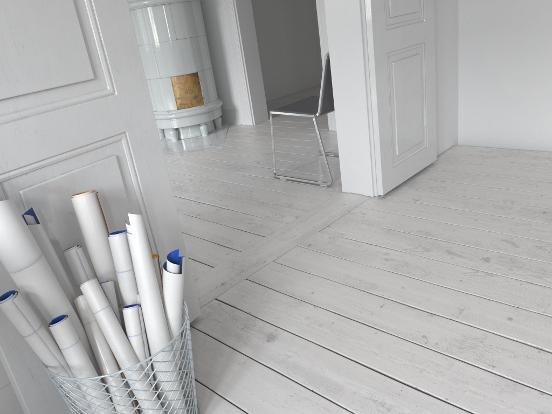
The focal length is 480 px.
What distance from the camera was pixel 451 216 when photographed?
7.74 ft

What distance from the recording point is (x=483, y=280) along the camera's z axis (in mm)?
1812

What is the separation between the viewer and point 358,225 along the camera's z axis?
7.92 ft

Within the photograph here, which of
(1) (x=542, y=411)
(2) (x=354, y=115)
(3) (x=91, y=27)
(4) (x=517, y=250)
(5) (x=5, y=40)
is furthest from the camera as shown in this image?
(2) (x=354, y=115)

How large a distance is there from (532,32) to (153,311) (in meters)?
2.82

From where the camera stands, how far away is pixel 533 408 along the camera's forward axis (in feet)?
4.09

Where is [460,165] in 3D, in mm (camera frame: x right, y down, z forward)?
(1164, -253, 3015)

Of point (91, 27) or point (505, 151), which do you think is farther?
point (505, 151)

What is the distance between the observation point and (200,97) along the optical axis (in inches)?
185

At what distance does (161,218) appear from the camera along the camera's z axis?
1612 millimetres

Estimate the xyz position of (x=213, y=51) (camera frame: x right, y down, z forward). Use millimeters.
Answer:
(-651, -1608, 4996)

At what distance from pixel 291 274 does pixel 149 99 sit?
37.6 inches

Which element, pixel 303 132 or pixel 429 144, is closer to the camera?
pixel 429 144

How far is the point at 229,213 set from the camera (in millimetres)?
2816

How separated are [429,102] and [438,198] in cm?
67

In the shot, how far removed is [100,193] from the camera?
1.41 metres

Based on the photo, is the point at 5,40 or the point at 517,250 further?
the point at 517,250

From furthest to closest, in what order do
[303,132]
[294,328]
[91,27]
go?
[303,132] → [294,328] → [91,27]

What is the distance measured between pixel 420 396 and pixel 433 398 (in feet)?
0.11

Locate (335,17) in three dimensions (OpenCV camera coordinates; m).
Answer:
(0.31, -0.97, 2.47)

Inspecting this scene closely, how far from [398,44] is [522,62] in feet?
3.28

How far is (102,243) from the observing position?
1.31m

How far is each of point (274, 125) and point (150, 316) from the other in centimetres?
379
